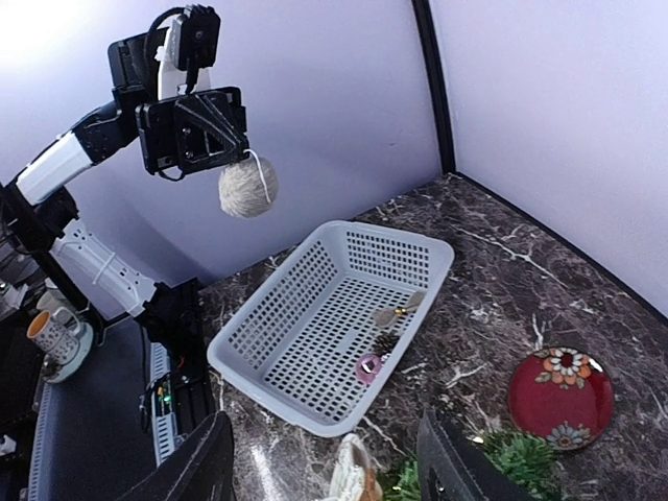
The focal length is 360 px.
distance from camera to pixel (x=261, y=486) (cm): 42.0
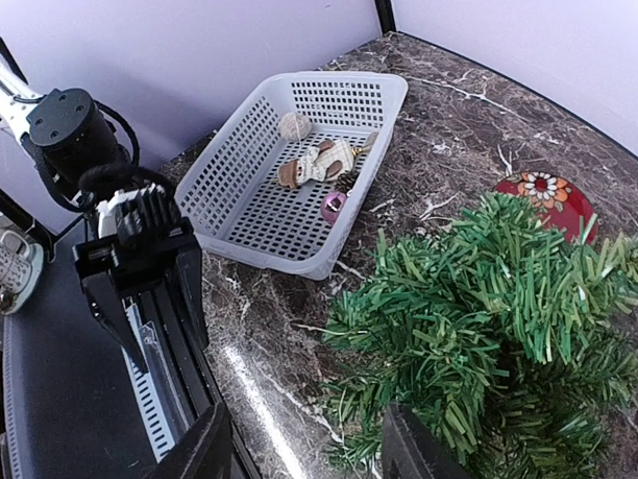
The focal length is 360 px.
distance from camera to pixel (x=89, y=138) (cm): 21.4
